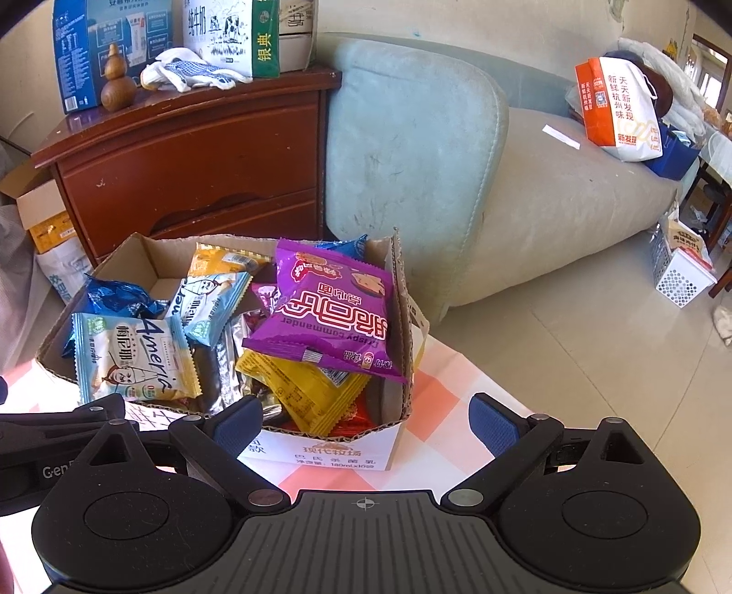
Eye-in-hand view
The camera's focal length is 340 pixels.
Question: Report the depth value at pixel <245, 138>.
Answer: roughly 17.7 inches

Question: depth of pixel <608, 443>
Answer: roughly 2.8 inches

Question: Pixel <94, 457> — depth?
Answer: roughly 2.3 inches

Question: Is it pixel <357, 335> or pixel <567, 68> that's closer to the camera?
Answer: pixel <357, 335>

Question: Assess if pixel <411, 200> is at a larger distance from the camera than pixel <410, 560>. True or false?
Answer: true

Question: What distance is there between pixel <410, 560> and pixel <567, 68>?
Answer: roughly 68.4 inches

